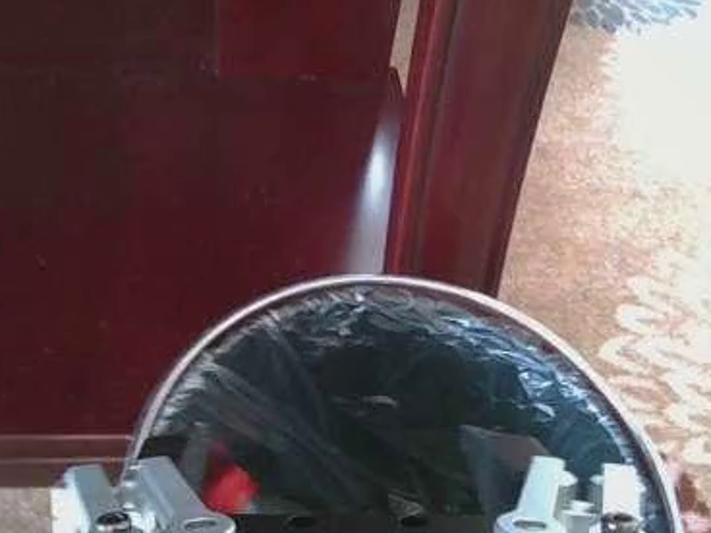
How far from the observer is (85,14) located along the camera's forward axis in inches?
27.98

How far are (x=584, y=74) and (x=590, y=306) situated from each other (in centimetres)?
39.0

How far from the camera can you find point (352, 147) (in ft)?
2.380

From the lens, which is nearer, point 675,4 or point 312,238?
point 312,238

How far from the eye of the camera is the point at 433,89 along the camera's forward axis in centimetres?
40.0

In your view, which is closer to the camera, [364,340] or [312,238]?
[364,340]

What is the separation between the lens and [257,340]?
1.225 feet

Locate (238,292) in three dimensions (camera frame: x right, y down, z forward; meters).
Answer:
(-0.093, 0.021, 0.595)

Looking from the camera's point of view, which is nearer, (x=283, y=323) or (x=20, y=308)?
(x=283, y=323)

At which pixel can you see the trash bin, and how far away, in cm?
(275, 313), 37.4 cm

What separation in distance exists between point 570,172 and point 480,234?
1.477ft

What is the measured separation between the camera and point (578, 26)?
107.8cm

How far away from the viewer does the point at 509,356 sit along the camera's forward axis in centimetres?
38.1

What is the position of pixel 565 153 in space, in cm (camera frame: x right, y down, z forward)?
(23.9, -12.9, 88.4)

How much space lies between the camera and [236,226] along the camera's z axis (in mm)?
641

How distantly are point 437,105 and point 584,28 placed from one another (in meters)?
0.764

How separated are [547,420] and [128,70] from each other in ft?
1.852

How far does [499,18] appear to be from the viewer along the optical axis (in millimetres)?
374
